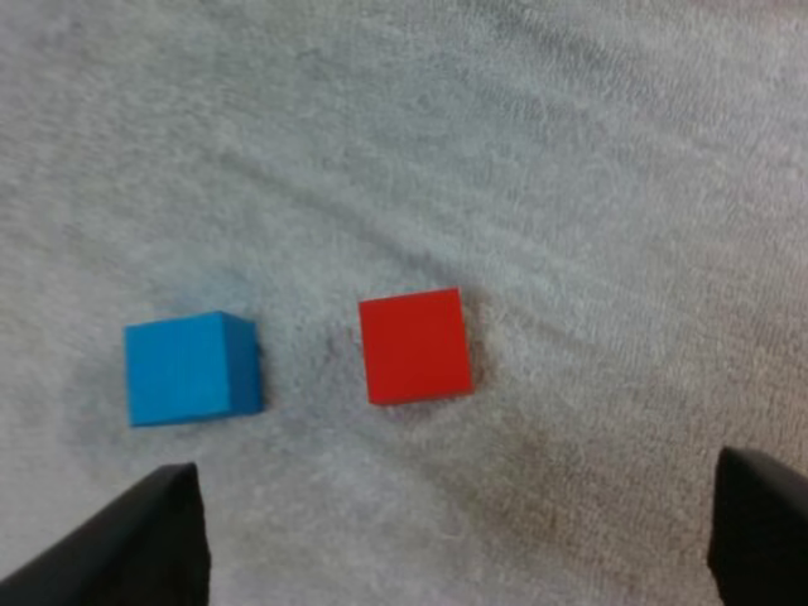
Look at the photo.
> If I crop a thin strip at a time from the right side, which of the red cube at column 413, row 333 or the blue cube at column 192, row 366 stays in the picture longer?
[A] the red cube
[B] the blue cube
[B] the blue cube
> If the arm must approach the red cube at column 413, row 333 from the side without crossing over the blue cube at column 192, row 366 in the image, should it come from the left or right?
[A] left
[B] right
[B] right
